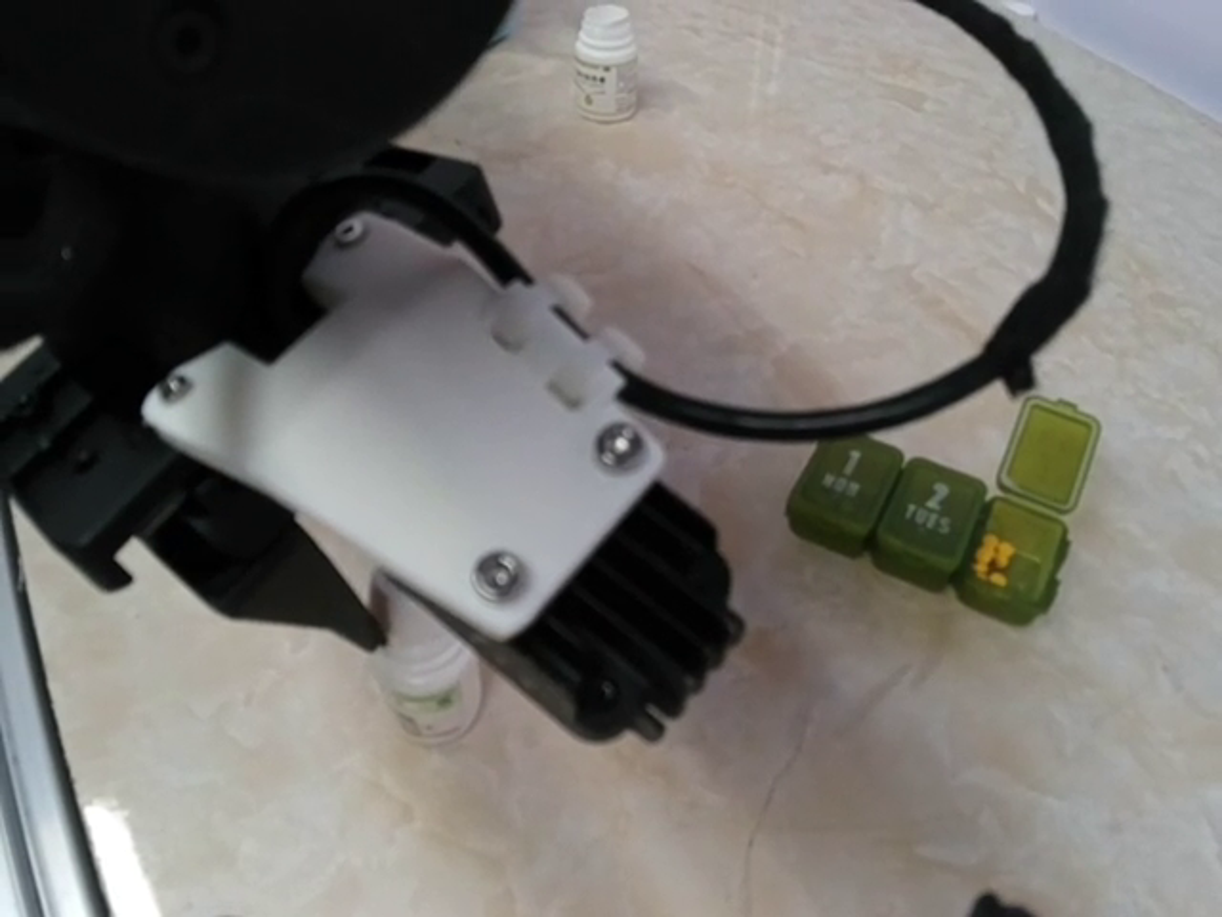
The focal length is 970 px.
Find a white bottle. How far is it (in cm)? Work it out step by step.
Location: (604, 56)
Edges: (575, 63), (636, 63)
Size in pixels = 636 - 575 = 61 px
Physical size: about 3.2 cm
Depth = focal length * physical size / size in pixels = 970 * 3.2 / 61 = 50.9 cm
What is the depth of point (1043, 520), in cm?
30.3
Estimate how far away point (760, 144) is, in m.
0.50
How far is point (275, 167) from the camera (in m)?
0.07
